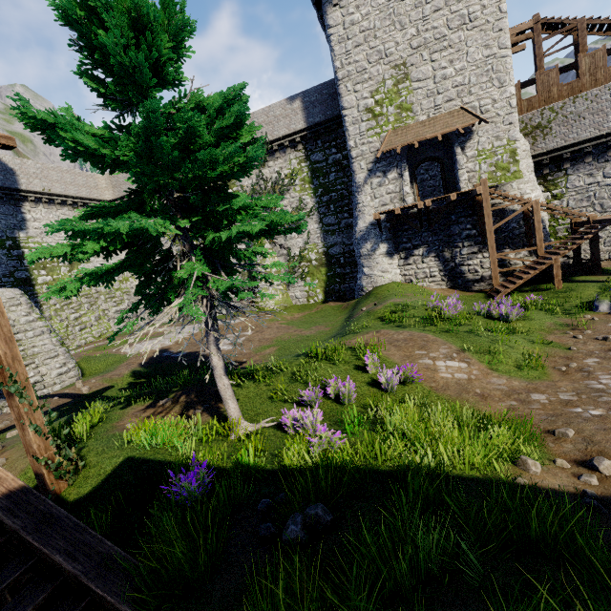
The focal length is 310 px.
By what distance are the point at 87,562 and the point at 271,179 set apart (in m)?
26.3

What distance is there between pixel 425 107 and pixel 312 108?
8.60 m

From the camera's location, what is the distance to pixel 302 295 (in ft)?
89.1

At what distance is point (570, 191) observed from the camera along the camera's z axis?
19.2 m

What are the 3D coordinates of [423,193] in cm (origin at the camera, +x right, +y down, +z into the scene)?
(1043, -992, 2702)

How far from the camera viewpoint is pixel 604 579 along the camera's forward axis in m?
2.48

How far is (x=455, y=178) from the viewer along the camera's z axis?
64.5 ft

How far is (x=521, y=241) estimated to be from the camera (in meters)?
18.5

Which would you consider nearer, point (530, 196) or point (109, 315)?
point (530, 196)

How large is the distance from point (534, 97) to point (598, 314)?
15.5m

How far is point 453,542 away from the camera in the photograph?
112 inches

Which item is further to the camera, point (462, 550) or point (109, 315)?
point (109, 315)

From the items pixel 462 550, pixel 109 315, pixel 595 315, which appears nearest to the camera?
pixel 462 550

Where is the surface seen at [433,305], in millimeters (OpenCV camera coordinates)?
(5937, -22, 14125)

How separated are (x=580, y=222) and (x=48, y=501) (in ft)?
77.6

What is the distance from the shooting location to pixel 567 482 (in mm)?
4305

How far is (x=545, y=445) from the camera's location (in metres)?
5.43

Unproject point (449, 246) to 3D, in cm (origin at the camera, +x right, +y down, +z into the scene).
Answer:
(952, -389, 2025)

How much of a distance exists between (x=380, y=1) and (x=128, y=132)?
2075 cm

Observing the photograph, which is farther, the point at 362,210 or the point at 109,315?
the point at 109,315

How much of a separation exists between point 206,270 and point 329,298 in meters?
20.6

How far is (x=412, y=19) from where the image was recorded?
717 inches

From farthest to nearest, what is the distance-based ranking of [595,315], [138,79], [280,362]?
[595,315], [280,362], [138,79]
